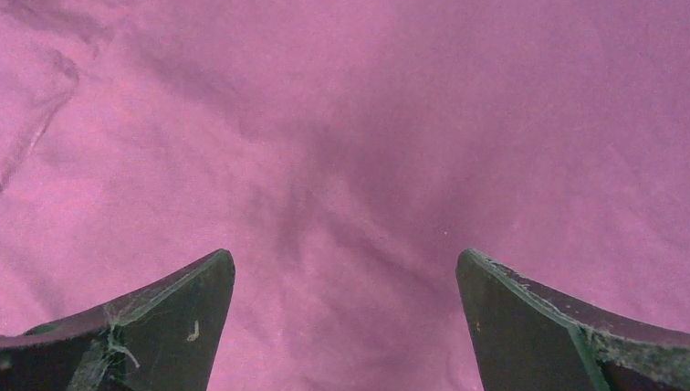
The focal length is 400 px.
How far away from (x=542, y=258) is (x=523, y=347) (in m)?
0.21

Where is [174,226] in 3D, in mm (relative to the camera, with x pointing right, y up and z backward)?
(-116, -21, -269)

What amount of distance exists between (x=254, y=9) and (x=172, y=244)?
17.3 centimetres

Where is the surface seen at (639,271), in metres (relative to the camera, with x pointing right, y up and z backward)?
(0.215, -0.056, -0.283)

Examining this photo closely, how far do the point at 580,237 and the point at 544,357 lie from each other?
237 millimetres

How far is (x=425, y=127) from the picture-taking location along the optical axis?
0.28 metres

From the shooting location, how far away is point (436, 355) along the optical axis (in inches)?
10.70

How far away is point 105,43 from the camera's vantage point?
0.899ft

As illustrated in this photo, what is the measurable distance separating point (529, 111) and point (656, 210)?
0.12 metres

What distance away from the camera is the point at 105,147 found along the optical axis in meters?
0.27

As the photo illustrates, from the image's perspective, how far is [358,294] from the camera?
27.2 centimetres

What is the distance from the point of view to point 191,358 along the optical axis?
10.8 cm

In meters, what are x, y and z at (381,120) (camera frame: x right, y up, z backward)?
(0.025, 0.053, -0.281)

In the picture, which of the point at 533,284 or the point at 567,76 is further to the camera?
the point at 567,76

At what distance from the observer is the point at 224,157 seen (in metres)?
0.27

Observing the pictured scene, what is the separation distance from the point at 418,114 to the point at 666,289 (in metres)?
0.22

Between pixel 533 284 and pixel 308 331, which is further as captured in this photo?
pixel 308 331

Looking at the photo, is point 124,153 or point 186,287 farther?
point 124,153

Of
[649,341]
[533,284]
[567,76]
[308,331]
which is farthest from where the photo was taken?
[567,76]

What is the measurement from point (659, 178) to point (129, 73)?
0.39 m

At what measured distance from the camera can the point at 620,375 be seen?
0.06 meters

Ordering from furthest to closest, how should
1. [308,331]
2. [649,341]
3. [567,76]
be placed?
[567,76] → [308,331] → [649,341]

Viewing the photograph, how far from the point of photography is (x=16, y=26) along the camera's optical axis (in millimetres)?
271
